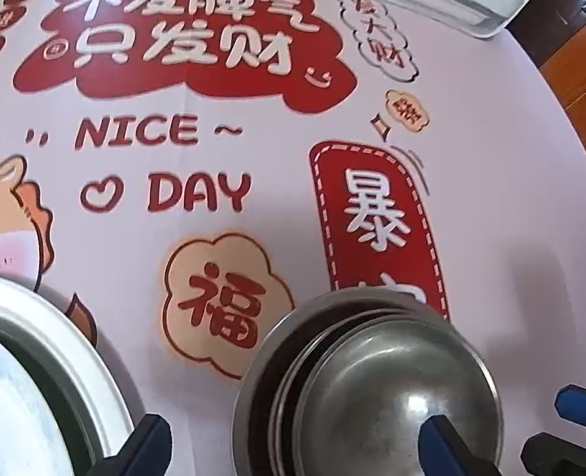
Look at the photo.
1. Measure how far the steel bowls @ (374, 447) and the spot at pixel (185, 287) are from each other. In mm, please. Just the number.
140
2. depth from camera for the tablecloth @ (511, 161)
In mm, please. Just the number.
394
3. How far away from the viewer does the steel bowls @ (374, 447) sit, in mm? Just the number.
147
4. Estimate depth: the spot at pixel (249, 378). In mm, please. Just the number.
159
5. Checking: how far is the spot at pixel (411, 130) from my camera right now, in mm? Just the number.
350
